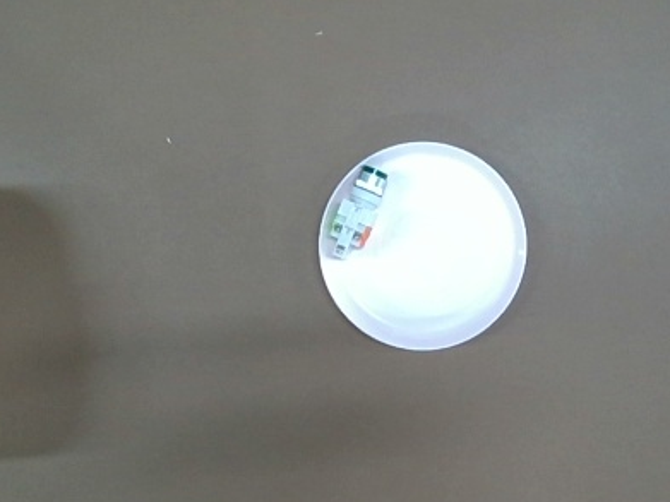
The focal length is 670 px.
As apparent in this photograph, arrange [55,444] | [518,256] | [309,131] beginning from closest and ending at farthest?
[518,256] → [309,131] → [55,444]

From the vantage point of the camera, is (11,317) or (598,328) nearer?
(598,328)

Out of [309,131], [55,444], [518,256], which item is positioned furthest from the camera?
[55,444]

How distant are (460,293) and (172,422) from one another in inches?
11.89

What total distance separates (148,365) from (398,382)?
0.239 meters

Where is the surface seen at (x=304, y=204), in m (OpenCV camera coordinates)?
(-0.027, -0.042, 0.623)

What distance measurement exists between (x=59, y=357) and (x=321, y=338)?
10.03 inches

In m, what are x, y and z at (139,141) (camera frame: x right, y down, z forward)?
(-0.177, -0.100, 0.644)

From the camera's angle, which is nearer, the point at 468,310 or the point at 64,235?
the point at 468,310

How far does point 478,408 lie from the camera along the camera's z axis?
23.75 inches

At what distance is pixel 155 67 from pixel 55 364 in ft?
0.971

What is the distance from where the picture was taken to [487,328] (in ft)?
1.917

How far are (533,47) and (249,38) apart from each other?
25.6 cm

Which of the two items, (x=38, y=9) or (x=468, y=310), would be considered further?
(x=38, y=9)

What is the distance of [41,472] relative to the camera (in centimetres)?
66.9

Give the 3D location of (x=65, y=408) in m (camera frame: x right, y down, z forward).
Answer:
(-0.258, 0.154, 0.663)

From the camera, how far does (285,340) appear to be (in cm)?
62.9

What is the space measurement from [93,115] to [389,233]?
0.967ft

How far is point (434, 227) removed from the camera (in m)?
0.601

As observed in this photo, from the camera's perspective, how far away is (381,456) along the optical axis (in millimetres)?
618

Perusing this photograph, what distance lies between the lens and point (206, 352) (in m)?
0.641

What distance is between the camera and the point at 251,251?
632 mm

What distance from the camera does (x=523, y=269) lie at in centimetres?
57.9
